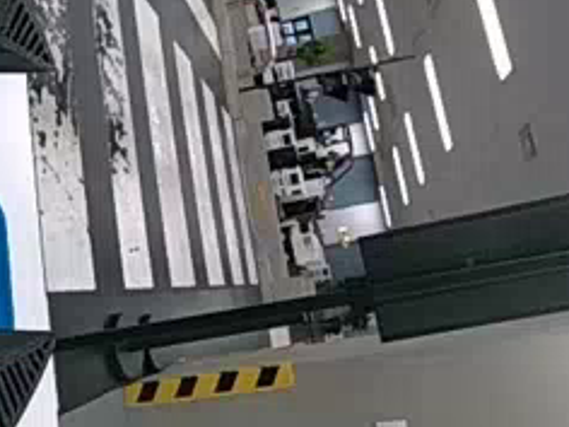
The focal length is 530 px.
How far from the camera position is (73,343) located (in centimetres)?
165.8

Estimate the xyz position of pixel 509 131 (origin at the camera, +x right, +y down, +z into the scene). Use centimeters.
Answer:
(171.2, -63.3, 416.0)

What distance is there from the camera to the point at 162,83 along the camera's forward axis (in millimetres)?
3990

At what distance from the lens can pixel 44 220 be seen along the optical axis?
1.977 metres

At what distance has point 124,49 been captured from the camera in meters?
3.261

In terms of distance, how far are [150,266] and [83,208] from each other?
803 mm

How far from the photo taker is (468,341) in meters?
2.248

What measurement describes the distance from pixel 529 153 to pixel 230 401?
285.6 cm

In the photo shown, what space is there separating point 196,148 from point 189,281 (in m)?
1.426

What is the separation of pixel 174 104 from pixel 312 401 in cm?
276.6

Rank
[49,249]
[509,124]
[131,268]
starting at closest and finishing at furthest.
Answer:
1. [49,249]
2. [131,268]
3. [509,124]

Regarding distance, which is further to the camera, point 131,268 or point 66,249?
point 131,268

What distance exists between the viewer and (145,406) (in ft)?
7.666

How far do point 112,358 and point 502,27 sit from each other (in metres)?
3.575

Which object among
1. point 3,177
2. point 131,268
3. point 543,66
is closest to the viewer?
point 3,177

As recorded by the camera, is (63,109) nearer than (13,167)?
No

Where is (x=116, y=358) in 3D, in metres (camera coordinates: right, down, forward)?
(-0.754, 0.649, 2.300)

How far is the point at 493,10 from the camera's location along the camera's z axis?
406.7 cm

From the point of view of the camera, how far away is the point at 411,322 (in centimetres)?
169.1

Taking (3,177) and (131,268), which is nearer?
(3,177)

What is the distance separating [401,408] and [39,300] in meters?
1.893

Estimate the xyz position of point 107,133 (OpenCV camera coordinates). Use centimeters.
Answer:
(-96.3, -43.1, 274.7)

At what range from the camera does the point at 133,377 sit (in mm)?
2401
